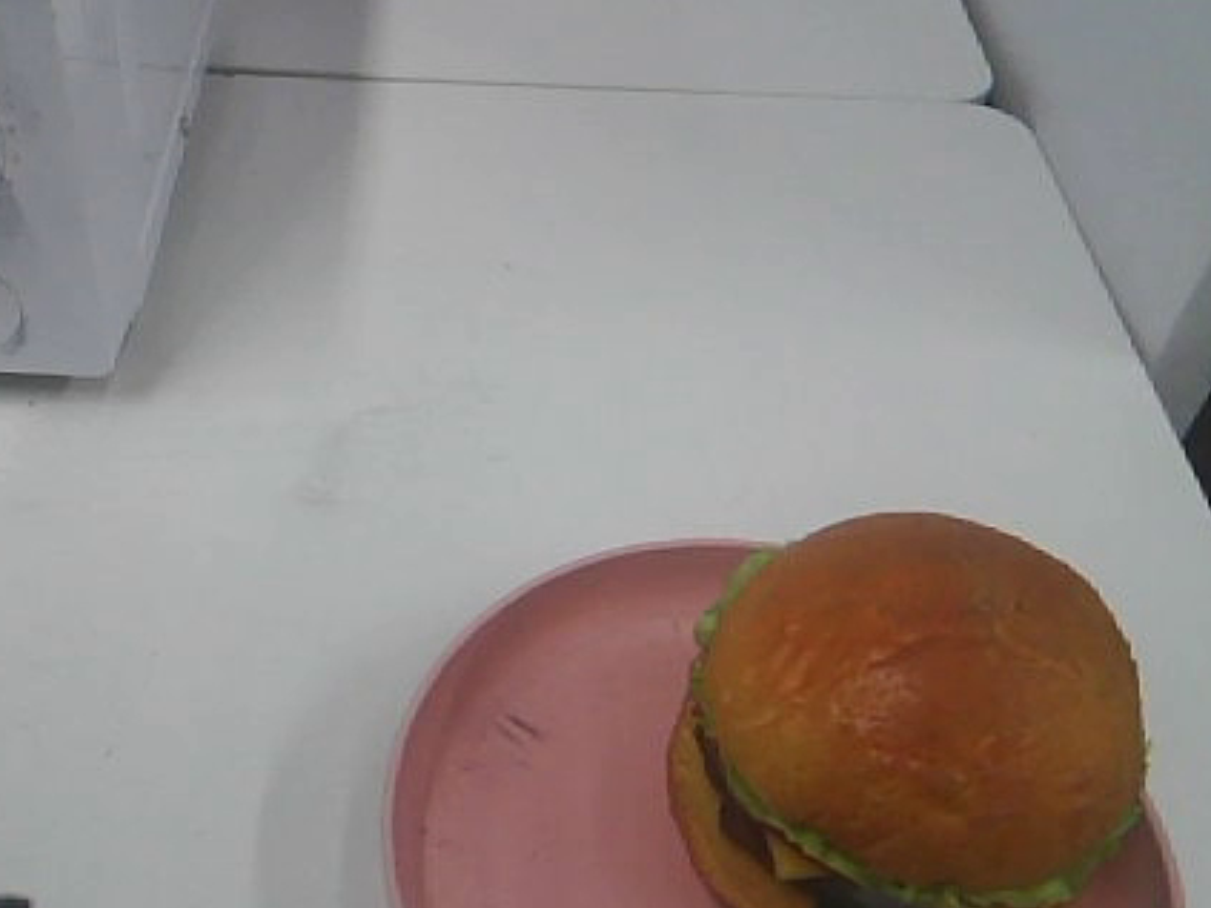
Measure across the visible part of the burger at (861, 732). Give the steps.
Real span ≈ 11.9 cm
Endpoints: (670, 735), (1142, 728)
Span in the image = √((1142 − 670)² + (735 − 728)²) = 472 px
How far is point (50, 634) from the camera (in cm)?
46.1
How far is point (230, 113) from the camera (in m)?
0.669
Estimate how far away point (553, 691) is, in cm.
43.7
